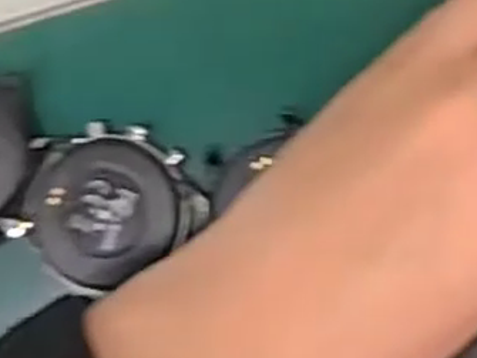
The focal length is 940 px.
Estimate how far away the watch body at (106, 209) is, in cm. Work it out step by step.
Opposite edges: (177, 151), (62, 283)
Real span ≈ 5.1 cm
Apparent span = sqrt((177 - 62)^2 + (283 - 151)^2) = 175 px
Distance = focal length * real span / apparent span = 940 * 5.1 / 175 = 27.4 cm
